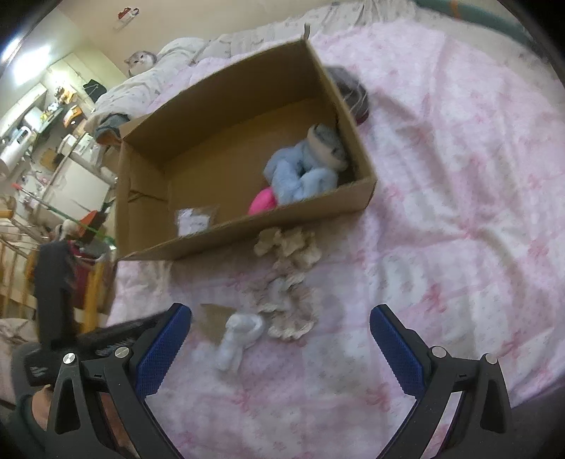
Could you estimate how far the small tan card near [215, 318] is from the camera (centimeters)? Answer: 21.9 cm.
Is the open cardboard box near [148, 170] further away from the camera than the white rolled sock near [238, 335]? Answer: Yes.
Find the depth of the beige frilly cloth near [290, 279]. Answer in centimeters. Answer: 18.8 cm.
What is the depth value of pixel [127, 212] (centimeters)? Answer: 23.5 cm.
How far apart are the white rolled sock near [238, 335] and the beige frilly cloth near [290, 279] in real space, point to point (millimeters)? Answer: 71 mm.
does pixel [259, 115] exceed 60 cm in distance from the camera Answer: No.
